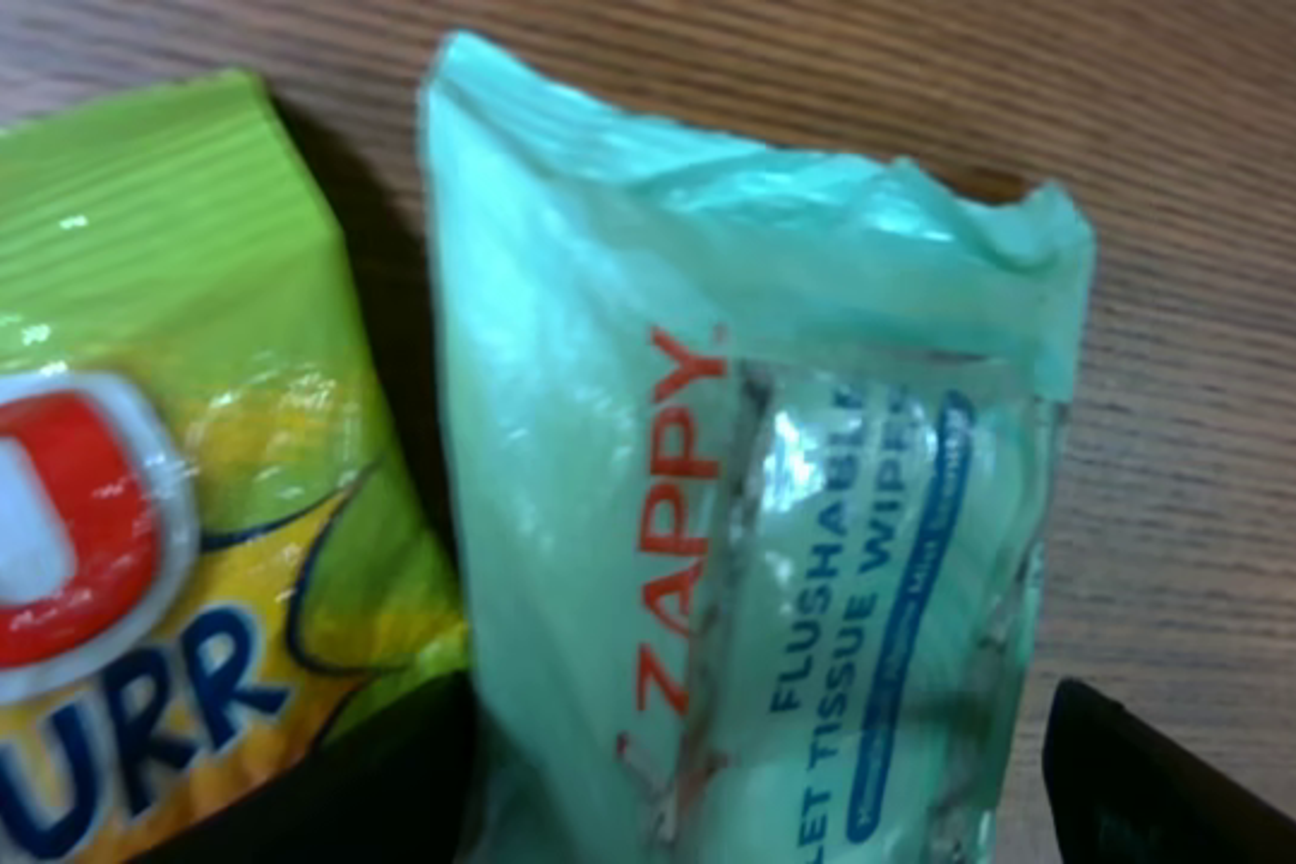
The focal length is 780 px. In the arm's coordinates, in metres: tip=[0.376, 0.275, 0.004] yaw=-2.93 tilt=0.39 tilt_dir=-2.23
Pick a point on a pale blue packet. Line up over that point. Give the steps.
Pale blue packet: at (762, 332)
Going straight down, the gripper lands at: (756, 715)
Gap right in the image ≈ -0.005 m
Gap up in the image ≈ 0.047 m
Image right, in the arm's axes = (cos(yaw), sin(yaw)) = (cos(-2.93), sin(-2.93)) = (-0.978, -0.210)
Image up, in the arm's axes = (-sin(yaw), cos(yaw)) = (0.210, -0.978)
Move = gap right × image right + gap up × image up = -0.005 × (-0.978, -0.210) + 0.047 × (0.210, -0.978) = (0.015, -0.045) m
Target = tip + move = (0.376, 0.275) + (0.015, -0.045) = (0.391, 0.230) m
Length of the move = √(0.015² + (-0.045)²) = 0.047 m
Lined up before the move (within 0.02 m)? 0.047 ≥ 0.02, so no
